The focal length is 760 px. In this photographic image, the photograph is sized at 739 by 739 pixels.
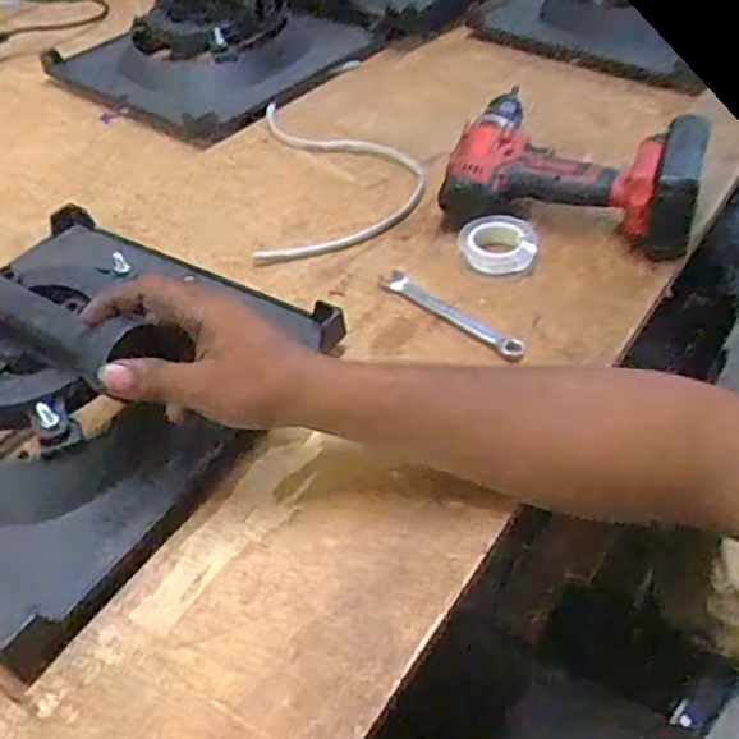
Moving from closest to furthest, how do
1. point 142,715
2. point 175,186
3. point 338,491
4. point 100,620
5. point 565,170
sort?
point 142,715 → point 100,620 → point 338,491 → point 565,170 → point 175,186

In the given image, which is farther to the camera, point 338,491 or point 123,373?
point 338,491

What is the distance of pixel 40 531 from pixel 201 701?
0.143m

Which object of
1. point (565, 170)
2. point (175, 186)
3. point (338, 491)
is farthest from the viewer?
point (175, 186)

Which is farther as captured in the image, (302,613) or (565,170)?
(565,170)

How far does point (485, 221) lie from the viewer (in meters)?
0.617

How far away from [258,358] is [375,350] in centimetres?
16.9

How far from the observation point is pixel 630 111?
0.741 meters

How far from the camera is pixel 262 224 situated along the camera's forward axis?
0.683 meters

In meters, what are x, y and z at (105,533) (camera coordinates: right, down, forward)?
(-0.155, 0.096, 0.448)

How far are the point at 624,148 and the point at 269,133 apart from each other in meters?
0.355

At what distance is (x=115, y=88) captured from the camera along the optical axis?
0.864m

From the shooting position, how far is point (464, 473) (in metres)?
0.442

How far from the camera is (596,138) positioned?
0.730 metres

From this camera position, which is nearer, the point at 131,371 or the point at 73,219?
the point at 131,371

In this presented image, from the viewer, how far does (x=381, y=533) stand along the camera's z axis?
17.58 inches

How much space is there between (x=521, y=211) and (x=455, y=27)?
1.139ft

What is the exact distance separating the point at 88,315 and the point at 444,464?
220mm

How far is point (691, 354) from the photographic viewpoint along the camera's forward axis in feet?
3.393

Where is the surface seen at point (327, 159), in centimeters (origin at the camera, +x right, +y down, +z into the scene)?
(-4.1, -20.7, 75.2)

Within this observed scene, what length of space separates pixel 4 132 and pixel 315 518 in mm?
643

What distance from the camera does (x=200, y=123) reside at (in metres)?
0.780

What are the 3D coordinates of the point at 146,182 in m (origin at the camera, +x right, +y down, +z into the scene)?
(-0.217, -0.182, 0.741)
